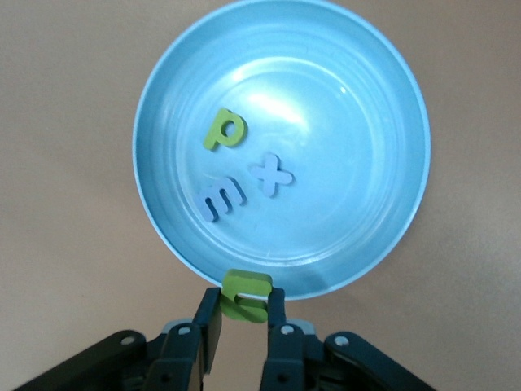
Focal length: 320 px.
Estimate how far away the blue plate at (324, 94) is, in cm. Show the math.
True size ≈ 19.6 cm
Edges: (133, 149), (429, 149)
Size in the image = 429 − 133 = 296 px
Distance from the camera = focal length × true size ÷ size in the image = 320 × 19.6 ÷ 296 = 21.2 cm
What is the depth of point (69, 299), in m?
0.29
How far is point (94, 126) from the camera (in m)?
0.26
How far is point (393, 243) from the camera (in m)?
0.20
